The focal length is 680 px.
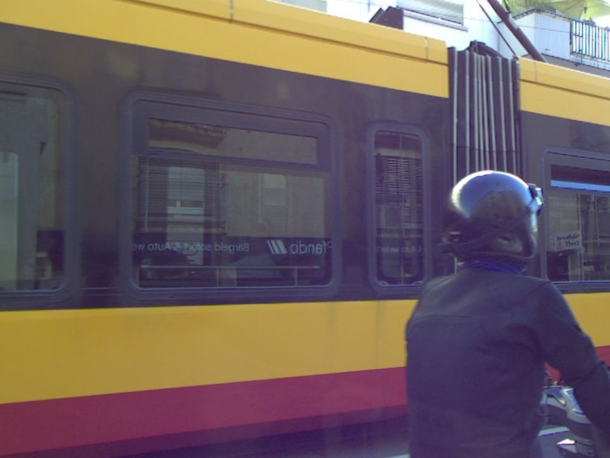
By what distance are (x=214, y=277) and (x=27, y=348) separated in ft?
4.37

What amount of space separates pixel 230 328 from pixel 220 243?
2.10ft

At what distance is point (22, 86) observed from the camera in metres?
4.11

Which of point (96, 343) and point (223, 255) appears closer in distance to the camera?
point (96, 343)

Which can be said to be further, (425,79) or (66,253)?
(425,79)

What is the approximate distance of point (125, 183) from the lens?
4.38 metres

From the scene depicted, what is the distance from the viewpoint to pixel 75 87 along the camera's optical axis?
14.2ft

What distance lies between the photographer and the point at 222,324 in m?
4.66

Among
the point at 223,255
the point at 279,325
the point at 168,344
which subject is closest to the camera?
the point at 168,344

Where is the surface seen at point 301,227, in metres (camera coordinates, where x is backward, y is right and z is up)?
(-5.33, -0.02, 0.01)

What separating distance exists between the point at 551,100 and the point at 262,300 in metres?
3.36

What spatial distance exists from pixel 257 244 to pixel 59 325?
129 inches

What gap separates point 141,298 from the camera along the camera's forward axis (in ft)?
14.5

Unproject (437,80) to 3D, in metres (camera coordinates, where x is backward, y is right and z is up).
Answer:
(-5.62, 1.11, 1.19)

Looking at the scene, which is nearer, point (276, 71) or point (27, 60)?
point (27, 60)

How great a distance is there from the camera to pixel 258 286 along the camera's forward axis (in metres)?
4.76

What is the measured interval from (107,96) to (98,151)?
238cm

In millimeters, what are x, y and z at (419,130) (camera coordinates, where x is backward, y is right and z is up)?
(-5608, 959, 783)

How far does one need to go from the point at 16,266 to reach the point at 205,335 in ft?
3.85

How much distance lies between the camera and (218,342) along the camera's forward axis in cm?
463

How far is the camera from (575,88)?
254 inches

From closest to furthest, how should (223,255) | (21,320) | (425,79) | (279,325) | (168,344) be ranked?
(21,320) → (168,344) → (279,325) → (223,255) → (425,79)

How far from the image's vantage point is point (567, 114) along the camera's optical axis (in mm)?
6293
